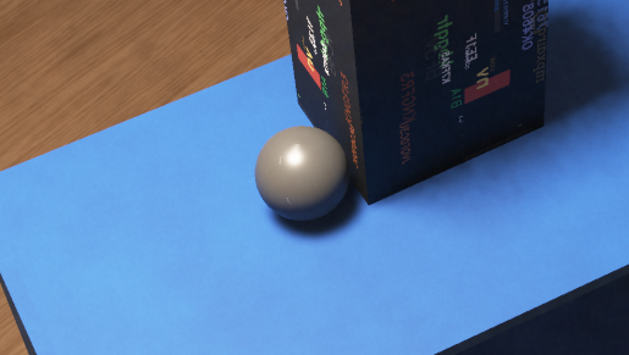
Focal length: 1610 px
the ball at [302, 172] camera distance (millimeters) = 656
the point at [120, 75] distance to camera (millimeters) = 2021
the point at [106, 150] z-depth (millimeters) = 720
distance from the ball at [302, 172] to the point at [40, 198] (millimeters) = 125
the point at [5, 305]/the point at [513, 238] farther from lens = point at [5, 305]
